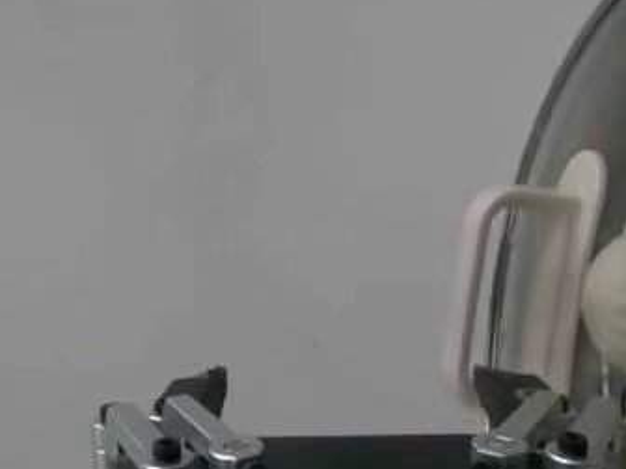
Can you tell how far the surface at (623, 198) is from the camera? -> 33.7 cm
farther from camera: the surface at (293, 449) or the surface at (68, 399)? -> the surface at (68, 399)
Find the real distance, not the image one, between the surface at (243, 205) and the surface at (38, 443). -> 29.4 cm
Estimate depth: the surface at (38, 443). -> 57.1 cm
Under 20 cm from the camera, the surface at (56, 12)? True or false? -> false
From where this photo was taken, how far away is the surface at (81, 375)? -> 56.8 cm
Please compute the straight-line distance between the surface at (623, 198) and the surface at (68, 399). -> 49.4 cm
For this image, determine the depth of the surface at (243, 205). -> 56.1 cm
